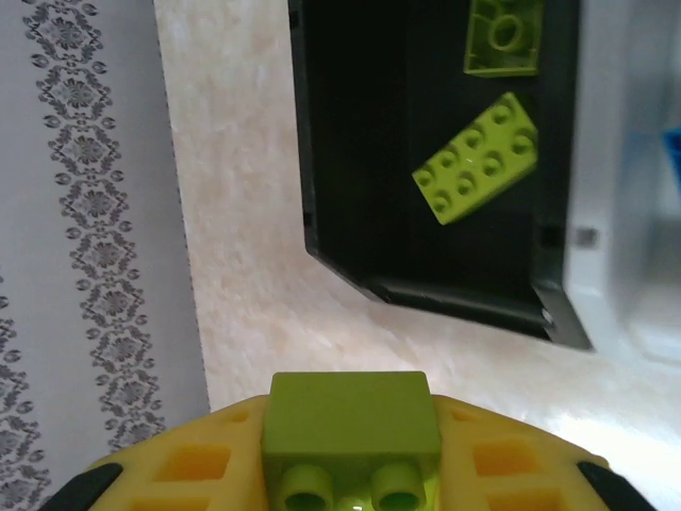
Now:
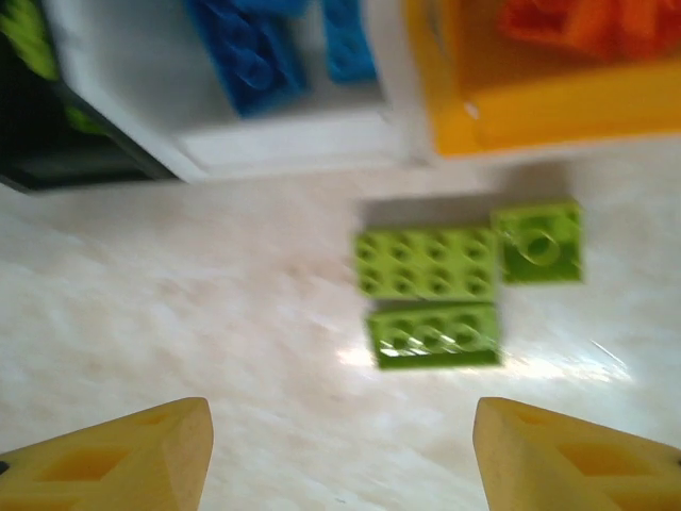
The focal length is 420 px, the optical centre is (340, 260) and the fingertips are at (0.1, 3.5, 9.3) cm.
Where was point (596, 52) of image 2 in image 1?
out of view
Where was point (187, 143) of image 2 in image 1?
[646, 338]
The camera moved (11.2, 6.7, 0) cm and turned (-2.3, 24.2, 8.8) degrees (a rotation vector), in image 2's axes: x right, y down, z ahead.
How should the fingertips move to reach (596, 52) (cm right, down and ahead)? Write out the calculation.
Match in image 1: out of view, so can't triangulate
Estimated depth ≈ 13.5 cm
Right of the camera = (x − centre x) × depth / focal length = (596 − 340) × 13.5 / 420 = 8.2 cm
Down from the camera = (y − centre y) × depth / focal length = (52 − 260) × 13.5 / 420 = -6.7 cm
Offset = (right, down, depth) − fingertips = (8.2, -6.7, 13.5) − (0.1, 3.5, 9.3) = (8.1, -10.2, 4.2) cm
Between the fingers? no
